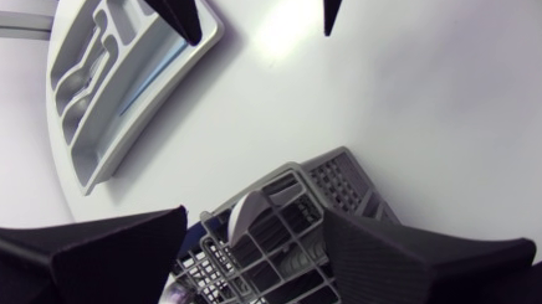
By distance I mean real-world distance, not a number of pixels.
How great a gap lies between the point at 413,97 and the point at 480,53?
0.251ft

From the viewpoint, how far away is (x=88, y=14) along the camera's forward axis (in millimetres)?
382

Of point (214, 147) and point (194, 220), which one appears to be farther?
point (194, 220)

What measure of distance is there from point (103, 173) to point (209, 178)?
0.620 feet

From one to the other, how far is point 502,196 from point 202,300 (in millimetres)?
270

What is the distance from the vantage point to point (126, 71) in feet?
1.094

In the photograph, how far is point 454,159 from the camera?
206 mm

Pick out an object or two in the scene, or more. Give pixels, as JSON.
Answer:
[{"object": "spoon bowl", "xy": [250, 215]}]

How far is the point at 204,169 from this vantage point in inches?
12.98

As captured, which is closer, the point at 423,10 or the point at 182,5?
the point at 182,5

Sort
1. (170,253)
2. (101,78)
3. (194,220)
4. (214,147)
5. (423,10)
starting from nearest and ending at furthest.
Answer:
(170,253)
(423,10)
(214,147)
(194,220)
(101,78)

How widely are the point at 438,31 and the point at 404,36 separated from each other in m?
0.032

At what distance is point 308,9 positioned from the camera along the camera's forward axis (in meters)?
0.246

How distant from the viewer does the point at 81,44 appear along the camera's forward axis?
424mm

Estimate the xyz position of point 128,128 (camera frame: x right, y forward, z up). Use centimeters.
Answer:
(-17.4, 31.4, 2.8)

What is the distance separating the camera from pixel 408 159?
0.226m

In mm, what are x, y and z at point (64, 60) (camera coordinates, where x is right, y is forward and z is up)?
(-411, 427, 179)

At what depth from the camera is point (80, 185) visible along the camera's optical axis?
0.394 metres
